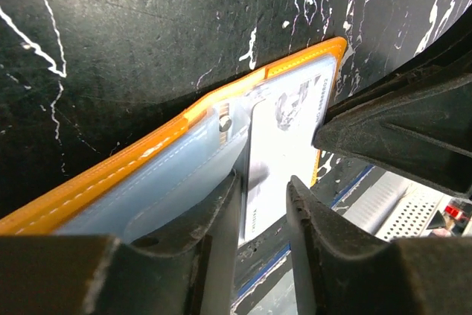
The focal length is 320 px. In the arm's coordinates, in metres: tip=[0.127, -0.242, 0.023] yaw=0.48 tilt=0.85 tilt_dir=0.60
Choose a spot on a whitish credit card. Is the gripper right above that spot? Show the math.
Whitish credit card: pixel (285, 144)
Where the gripper would land: (256, 173)
Gap right in the image ≈ 0.020 m
Gap up in the image ≈ 0.004 m
Image right, in the arm's axes = (cos(yaw), sin(yaw)) = (cos(0.48), sin(0.48)) = (0.887, 0.462)
Image up, in the arm's axes = (-sin(yaw), cos(yaw)) = (-0.462, 0.887)
Move = gap right × image right + gap up × image up = 0.020 × (0.887, 0.462) + 0.004 × (-0.462, 0.887) = (0.016, 0.013) m
Target = tip + move = (0.127, -0.242) + (0.016, 0.013) = (0.143, -0.229) m
Distance to move = √(0.016² + 0.013²) = 0.021 m
Lined up (within 0.02 m)? 0.021 ≥ 0.02, so no
